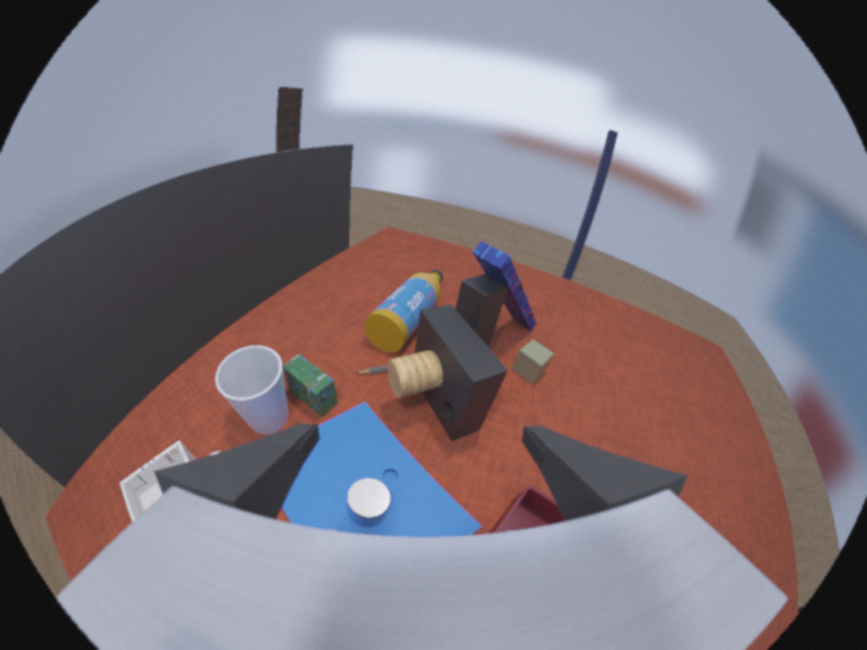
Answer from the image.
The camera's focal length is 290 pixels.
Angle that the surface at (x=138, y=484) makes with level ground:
89°
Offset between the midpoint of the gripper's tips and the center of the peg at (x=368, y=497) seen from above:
4 cm
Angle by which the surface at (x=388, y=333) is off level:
90°
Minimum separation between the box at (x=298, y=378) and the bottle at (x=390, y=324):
11 cm
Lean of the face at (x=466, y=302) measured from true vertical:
0°
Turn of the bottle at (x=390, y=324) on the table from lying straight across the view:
68°
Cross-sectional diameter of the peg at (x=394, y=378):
4 cm
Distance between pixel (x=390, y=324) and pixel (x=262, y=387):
20 cm
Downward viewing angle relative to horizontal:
37°
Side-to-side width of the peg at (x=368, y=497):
4 cm
